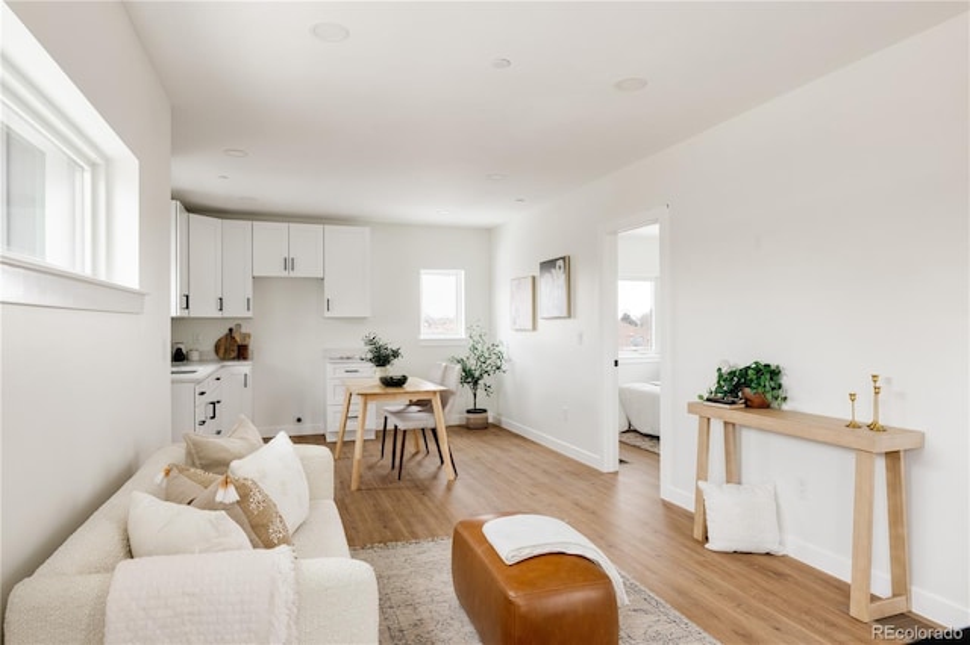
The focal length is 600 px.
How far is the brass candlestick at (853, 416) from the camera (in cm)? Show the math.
Endpoints: (854, 391), (854, 428)
Physical size ≈ 16.8 cm
Size in pixels = 428 - 391 = 37 px
Distance = focal length · physical size / size in pixels = 600 · 16.8 / 37 = 272.4 cm
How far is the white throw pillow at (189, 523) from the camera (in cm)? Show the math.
Endpoints: (128, 544), (247, 535)
Physical size ≈ 30.0 cm
Size in pixels = √((247 - 128)² + (544 - 535)²) = 119 px
Distance = focal length · physical size / size in pixels = 600 · 30.0 / 119 = 151.3 cm
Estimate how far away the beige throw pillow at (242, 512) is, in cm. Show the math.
Endpoints: (163, 469), (290, 538)
Physical size ≈ 44.5 cm
Size in pixels = √((290 - 163)² + (538 - 469)²) = 145 px
Distance = focal length · physical size / size in pixels = 600 · 44.5 / 145 = 184.1 cm
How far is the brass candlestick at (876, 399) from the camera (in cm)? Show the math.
Endpoints: (872, 374), (876, 431)
Physical size ≈ 25.2 cm
Size in pixels = √((876 - 872)² + (431 - 374)²) = 57 px
Distance = focal length · physical size / size in pixels = 600 · 25.2 / 57 = 265.3 cm
